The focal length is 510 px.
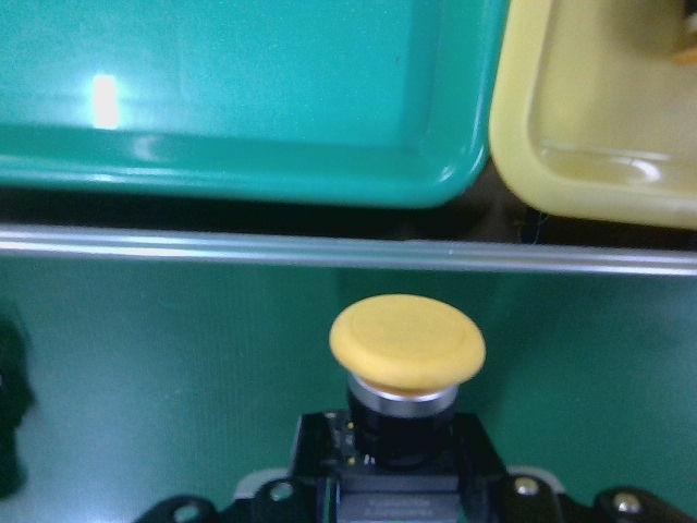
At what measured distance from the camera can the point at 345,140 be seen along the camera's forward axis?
0.741ft

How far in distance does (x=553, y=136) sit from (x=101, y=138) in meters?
0.199

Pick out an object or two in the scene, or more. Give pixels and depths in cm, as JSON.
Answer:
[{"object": "yellow button", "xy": [408, 341], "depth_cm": 13.5}]

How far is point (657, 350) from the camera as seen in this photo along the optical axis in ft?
0.628

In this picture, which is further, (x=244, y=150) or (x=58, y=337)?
(x=244, y=150)

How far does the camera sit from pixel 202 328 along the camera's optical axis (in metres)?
0.183

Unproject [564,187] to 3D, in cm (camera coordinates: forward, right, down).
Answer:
(21.6, 9.1, -3.1)

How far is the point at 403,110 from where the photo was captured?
223 mm

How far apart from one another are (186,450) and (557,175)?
190 mm

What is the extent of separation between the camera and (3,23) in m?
0.207

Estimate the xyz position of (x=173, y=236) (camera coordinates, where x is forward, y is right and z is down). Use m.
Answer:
(0.176, -0.061, -0.009)

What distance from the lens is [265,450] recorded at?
0.198 m

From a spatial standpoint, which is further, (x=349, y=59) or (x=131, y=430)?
(x=349, y=59)

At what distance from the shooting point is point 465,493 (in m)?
0.134

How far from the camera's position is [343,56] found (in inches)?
8.47

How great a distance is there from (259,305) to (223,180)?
0.065 metres

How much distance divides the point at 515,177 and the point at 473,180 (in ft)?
0.055

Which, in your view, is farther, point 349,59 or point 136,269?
point 349,59
